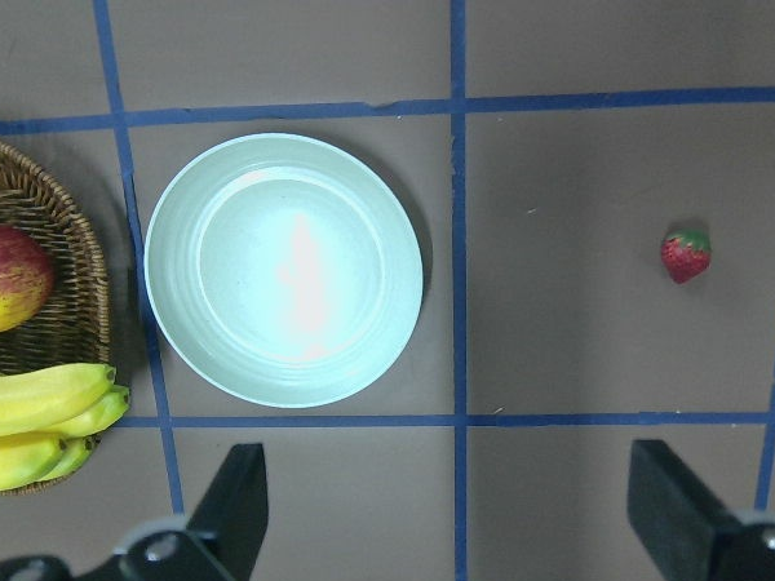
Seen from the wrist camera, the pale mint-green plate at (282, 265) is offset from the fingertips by 106 mm left.
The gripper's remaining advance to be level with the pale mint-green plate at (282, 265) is 287 mm.
